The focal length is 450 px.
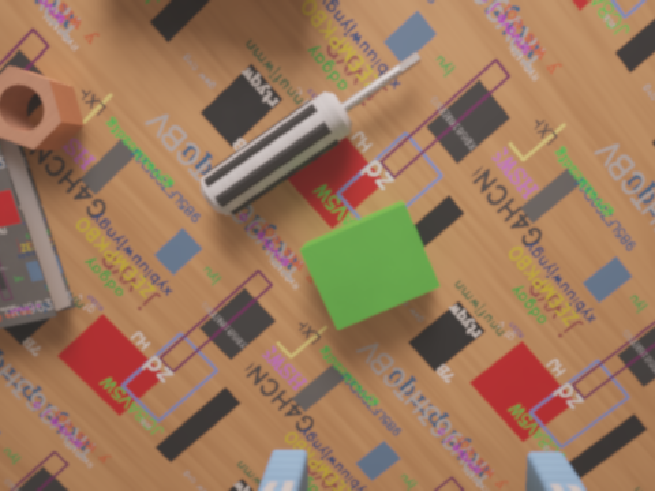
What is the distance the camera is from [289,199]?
229 mm

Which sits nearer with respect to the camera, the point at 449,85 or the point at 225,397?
the point at 449,85

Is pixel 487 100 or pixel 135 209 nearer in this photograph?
pixel 487 100

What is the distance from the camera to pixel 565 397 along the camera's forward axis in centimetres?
23.2

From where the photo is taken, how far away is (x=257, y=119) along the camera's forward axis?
0.22 meters

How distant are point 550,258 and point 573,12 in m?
0.12

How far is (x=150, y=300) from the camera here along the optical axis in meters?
0.24

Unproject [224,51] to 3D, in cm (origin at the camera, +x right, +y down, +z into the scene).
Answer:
(-4.8, -9.3, 22.1)

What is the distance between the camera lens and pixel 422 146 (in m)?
0.22

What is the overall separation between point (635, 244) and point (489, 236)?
0.07 m

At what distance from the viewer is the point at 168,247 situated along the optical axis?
0.785 ft

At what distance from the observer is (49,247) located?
24.2cm

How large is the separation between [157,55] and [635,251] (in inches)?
10.03

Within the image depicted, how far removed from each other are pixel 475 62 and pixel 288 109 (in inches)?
3.64

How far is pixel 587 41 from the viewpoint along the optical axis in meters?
0.20

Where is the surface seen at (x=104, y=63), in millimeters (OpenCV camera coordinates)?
(-106, -88, 227)
